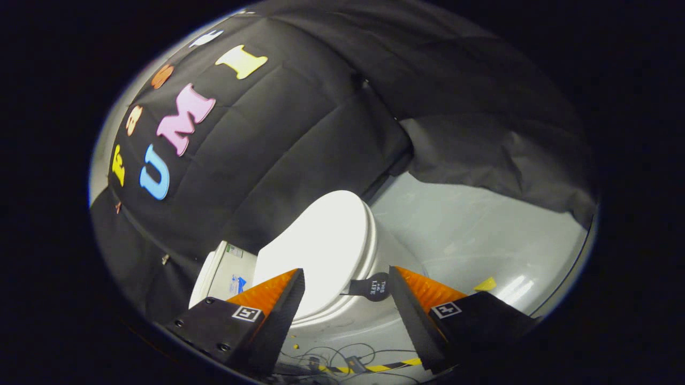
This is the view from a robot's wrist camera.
Q1. Distance from the grey floor seen at (481, 235) to pixel (263, 133) in mm? Digits only.
A1. 1019

Q2. From where this photo was taken, how far away is the grey floor seen at (481, 235) in mm? Digits only.
A2. 542

Q3. What's the distance between pixel (448, 280) and pixel (372, 186) in mm? Digits only.
A3. 684

Q4. Would pixel (463, 264) be more than 300 millimeters from the camera in this shot?
A4. Yes.

Q5. Pixel (263, 133) is how far from the camera in mm? Digits only.
A5. 626

